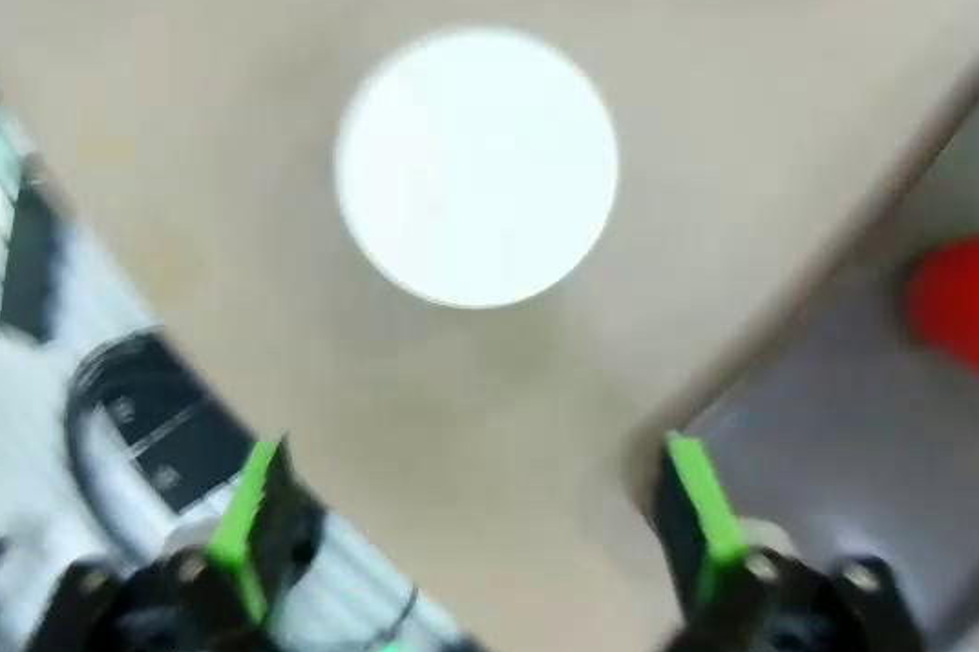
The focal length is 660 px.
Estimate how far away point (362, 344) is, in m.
0.322
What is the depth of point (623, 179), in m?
0.311
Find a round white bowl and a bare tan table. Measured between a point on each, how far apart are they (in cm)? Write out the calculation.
Round white bowl: at (477, 167), depth ≈ 26.8 cm
Bare tan table: at (147, 33), depth ≈ 31.6 cm
Offset in the image plane ≈ 19.7 cm
Depth offset = 31.6 − 26.8 = 4.8 cm
Distance = √(offset in the image plane² + depth offset²) = √(19.7² + 4.8²) = 20.3 cm
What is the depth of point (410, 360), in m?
0.322
